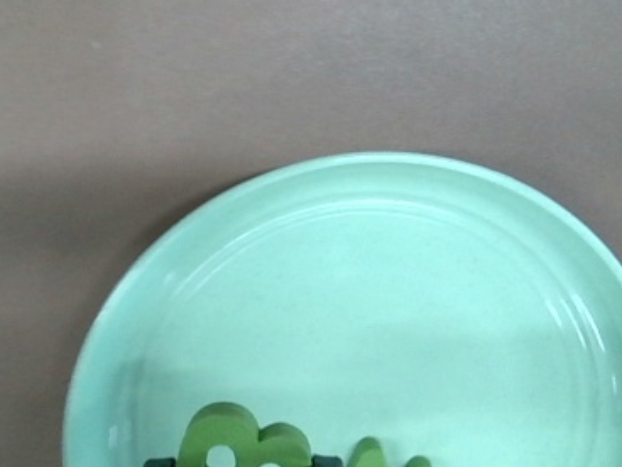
The depth at the round pale green plate located at (501, 285) is 22.6 centimeters.
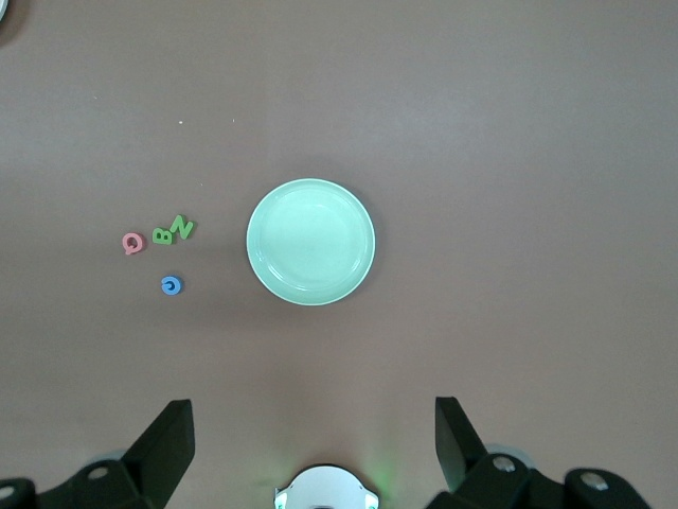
The depth at the point at (385, 142) is 62.6 centimeters.
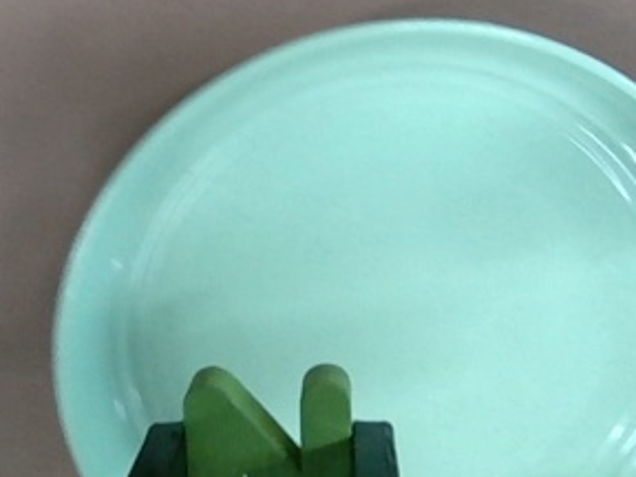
The depth at the pale green plate located at (497, 241) is 25.3 centimeters.
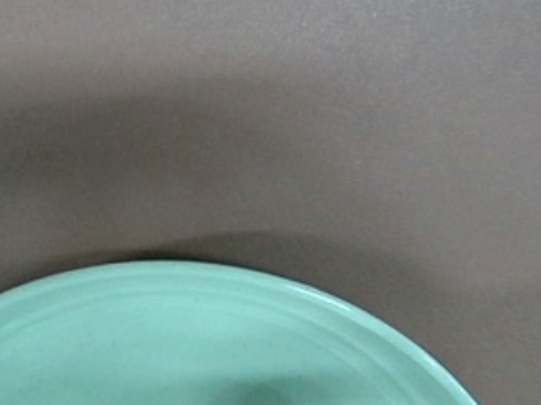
The depth at the point at (394, 0) is 19.6 centimeters.
